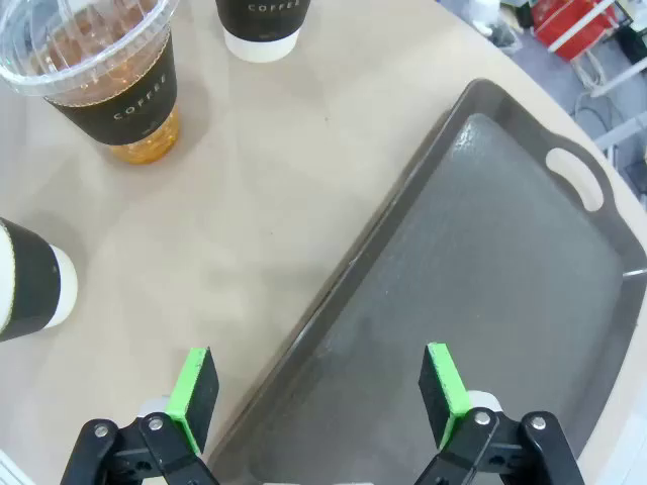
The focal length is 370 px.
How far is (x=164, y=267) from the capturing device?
0.235 m

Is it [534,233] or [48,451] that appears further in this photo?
[534,233]

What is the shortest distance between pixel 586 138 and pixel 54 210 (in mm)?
521

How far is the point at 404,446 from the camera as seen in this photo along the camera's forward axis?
0.808 ft

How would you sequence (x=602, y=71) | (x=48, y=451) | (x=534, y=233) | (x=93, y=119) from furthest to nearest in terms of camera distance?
(x=602, y=71), (x=534, y=233), (x=48, y=451), (x=93, y=119)

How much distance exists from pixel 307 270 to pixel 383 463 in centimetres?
15.7

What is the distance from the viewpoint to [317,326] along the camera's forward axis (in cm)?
24.3

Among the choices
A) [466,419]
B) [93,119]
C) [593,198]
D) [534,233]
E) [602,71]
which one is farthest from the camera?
[602,71]

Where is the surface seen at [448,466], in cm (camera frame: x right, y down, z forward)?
(2.9, 5.0, 7.2)

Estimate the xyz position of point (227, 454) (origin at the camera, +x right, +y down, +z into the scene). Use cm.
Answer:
(-6.8, 14.2, 22.4)

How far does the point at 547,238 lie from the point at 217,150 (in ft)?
0.951

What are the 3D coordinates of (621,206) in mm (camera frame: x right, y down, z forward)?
(346, -53, 323)

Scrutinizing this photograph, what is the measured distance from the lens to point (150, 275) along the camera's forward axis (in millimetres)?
233

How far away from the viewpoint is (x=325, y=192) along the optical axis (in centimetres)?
26.1

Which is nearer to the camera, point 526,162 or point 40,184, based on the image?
point 40,184

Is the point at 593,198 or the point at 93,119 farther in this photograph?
the point at 593,198

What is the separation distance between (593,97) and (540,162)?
6.847 ft

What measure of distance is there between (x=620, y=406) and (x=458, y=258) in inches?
11.72

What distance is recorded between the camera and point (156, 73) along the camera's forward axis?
15.0 cm

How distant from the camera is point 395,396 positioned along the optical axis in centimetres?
25.0

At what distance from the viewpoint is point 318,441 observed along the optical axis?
236 millimetres

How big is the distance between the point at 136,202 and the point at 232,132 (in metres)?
0.086

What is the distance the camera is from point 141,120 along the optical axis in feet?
0.567
